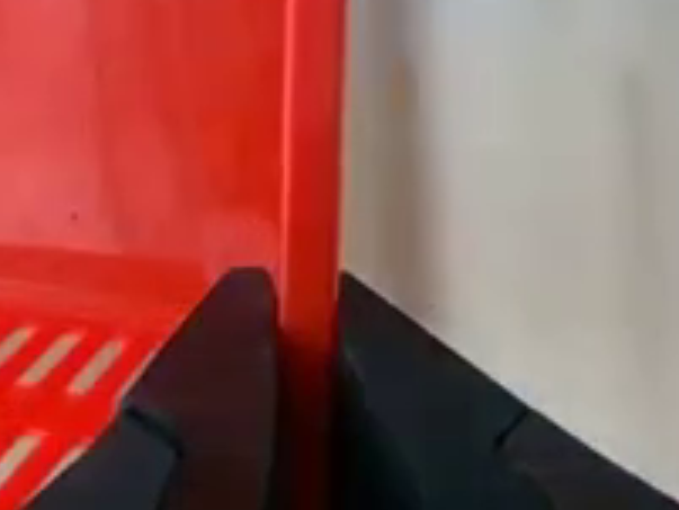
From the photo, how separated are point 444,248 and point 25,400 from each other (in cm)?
16.4

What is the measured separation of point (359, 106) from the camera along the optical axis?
30.1 cm

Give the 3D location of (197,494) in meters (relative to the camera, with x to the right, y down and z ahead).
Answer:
(-0.008, 0.014, 0.064)

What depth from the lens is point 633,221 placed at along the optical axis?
0.980 feet

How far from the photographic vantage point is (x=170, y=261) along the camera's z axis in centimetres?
17.8

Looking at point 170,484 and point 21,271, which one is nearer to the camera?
point 170,484

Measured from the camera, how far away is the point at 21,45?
176 mm

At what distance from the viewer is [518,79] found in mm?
298

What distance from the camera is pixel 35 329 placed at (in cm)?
17.6

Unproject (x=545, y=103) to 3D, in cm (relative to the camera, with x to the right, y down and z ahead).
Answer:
(5.4, -4.1, 29.8)

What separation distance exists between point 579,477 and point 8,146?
0.14 metres

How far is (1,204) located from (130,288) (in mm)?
27

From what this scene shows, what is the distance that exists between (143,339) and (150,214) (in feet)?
0.07

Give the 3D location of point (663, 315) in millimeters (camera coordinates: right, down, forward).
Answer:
(83, 15, 300)

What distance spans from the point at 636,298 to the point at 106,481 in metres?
0.25

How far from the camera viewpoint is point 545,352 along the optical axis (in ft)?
0.99

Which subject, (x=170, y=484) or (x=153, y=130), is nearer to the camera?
(x=170, y=484)

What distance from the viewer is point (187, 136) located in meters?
0.17

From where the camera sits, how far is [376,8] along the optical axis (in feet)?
0.98

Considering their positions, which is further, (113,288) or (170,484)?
(113,288)

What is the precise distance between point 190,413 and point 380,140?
0.760 feet
